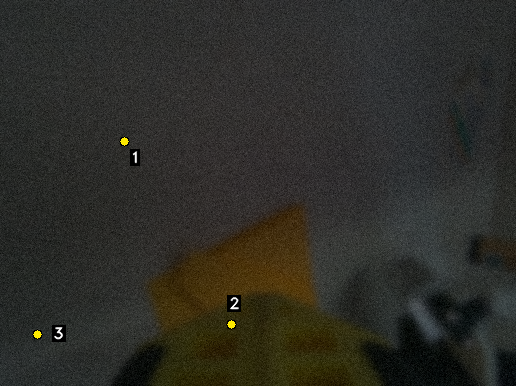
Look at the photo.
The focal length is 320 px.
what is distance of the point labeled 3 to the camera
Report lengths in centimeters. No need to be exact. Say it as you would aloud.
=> Ten centimetres
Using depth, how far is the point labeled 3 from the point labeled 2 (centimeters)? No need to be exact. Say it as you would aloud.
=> Eight centimetres
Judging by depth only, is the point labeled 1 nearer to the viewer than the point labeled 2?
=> No
